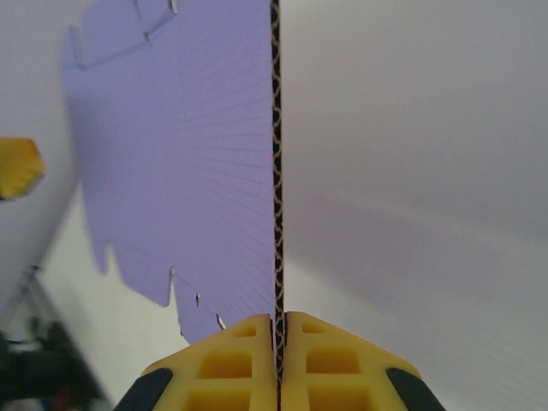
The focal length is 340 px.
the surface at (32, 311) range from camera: 623 mm.
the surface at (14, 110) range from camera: 587 mm.
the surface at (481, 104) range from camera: 264 mm.
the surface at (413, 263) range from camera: 256 mm.
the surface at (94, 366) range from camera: 452 mm.
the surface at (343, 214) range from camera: 305 mm.
